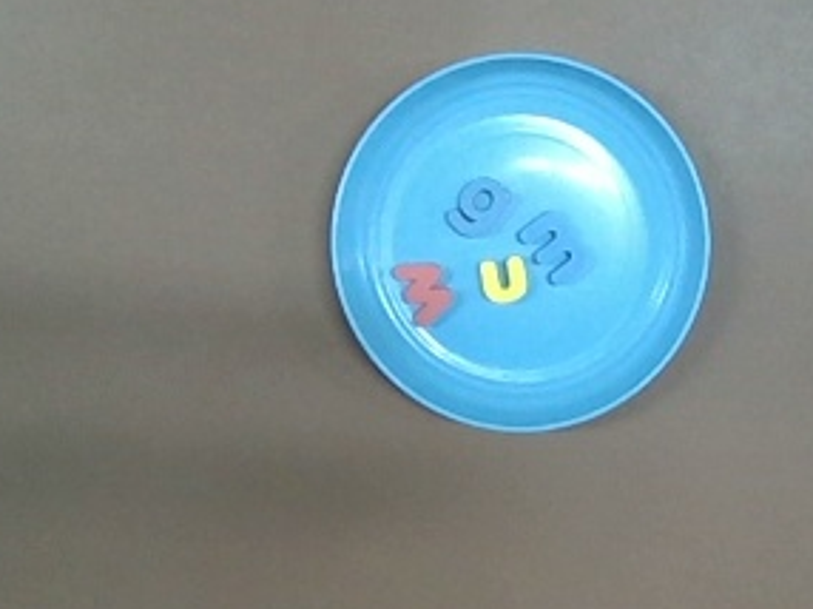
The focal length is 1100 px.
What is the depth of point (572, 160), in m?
0.586
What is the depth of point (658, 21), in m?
0.582
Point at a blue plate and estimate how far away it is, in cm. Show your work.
Location: (521, 203)
Edge pixels: (521, 55), (521, 431)
Size in the image = 431 - 55 = 376 px
Actual size ≈ 19.7 cm
Distance = focal length * actual size / size in the image = 1100 * 19.7 / 376 = 57.6 cm
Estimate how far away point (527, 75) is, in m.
0.572
